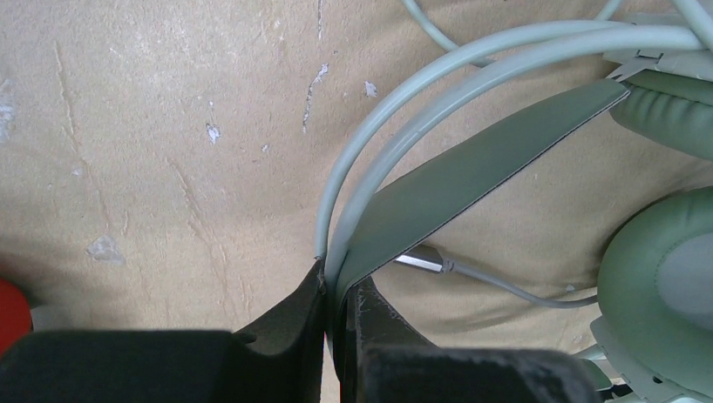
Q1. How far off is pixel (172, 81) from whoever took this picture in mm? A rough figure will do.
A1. ~156 mm.

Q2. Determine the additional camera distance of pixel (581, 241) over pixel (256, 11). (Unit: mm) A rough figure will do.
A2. ~57 mm.

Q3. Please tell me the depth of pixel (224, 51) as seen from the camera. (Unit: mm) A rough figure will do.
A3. ~153 mm.

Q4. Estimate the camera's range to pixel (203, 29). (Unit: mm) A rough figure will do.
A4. ~149 mm.

